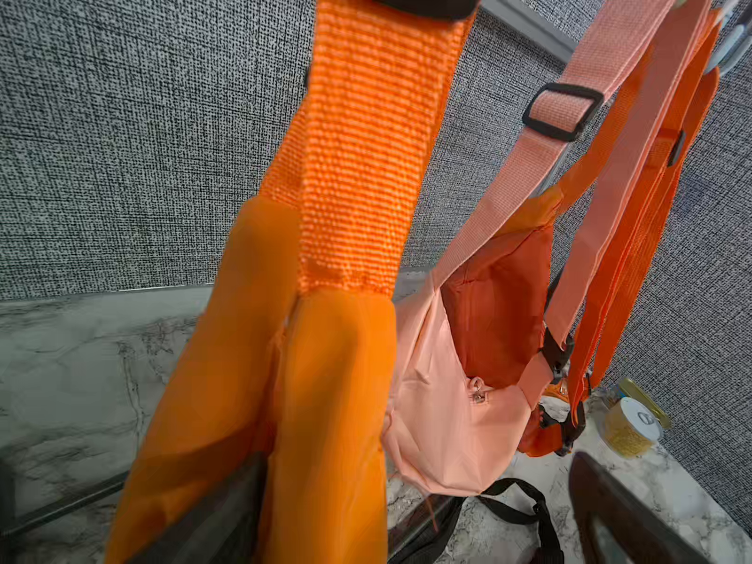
- For someone looking through this camera's viewfinder, is the pink strap at pixel (616, 40) on their right or left?
- Right
- If this photo were flipped top-to-bottom, on which side would the pink strap at pixel (616, 40) appear, right or left?
- Right
